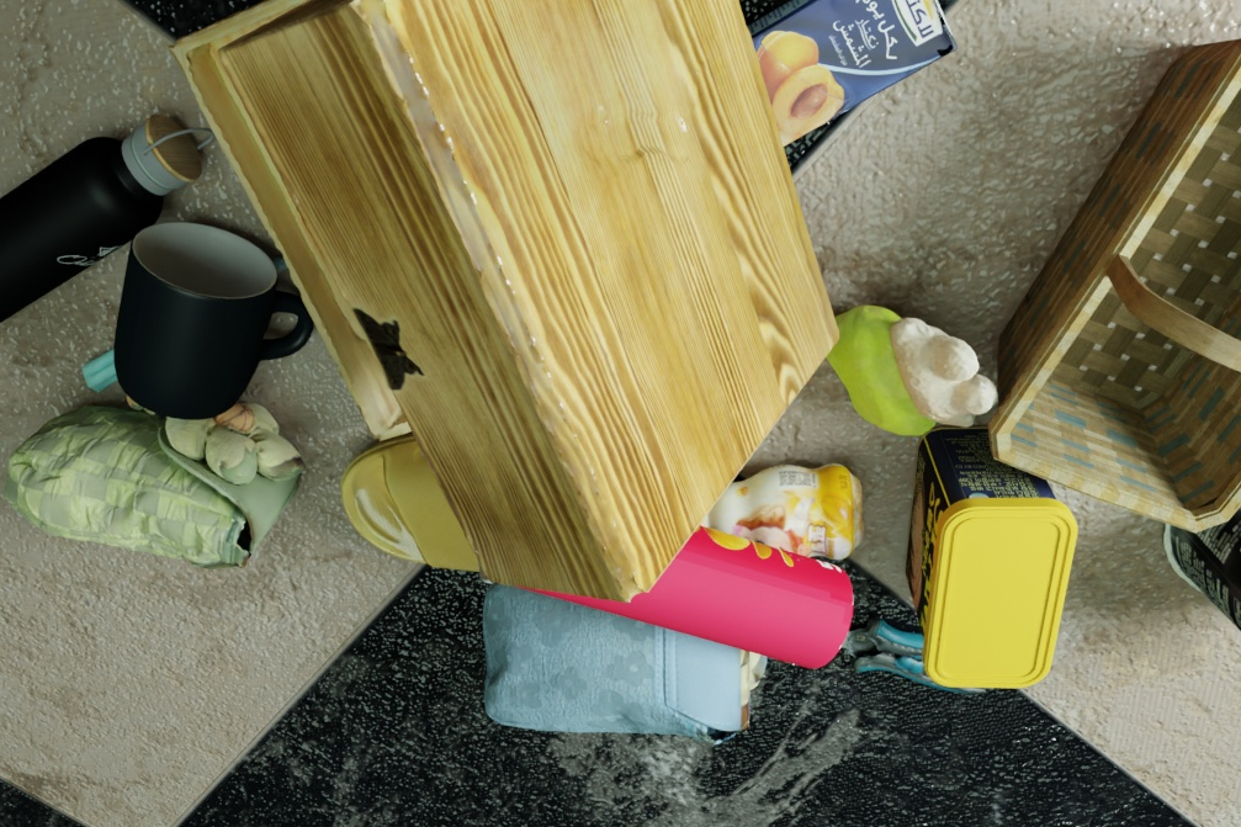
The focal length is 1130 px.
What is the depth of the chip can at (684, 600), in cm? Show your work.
Edges: (529, 590), (812, 668)
True span across the line of sight ≈ 17.8 cm
Span in the image = √((812 − 529)² + (668 − 590)²) = 294 px
Distance = focal length × true span / span in the image = 1130 × 17.8 / 294 = 68.4 cm
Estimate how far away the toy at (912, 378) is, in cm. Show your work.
Edges: (836, 320), (997, 400)
True span across the line of sight ≈ 10.6 cm
Span in the image = √((997 − 836)² + (400 − 320)²) = 180 px
Distance = focal length × true span / span in the image = 1130 × 10.6 / 180 = 66.5 cm
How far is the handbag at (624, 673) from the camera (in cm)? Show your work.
Edges: (485, 651), (748, 715)
True span across the line of sight ≈ 19.0 cm
Span in the image = √((748 − 485)² + (715 − 651)²) = 271 px
Distance = focal length × true span / span in the image = 1130 × 19.0 / 271 = 79.2 cm
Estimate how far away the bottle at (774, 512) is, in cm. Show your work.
Edges: (707, 515), (862, 515)
True span across the line of sight ≈ 10.2 cm
Span in the image = 862 − 707 = 155 px
Distance = focal length × true span / span in the image = 1130 × 10.2 / 155 = 74.4 cm
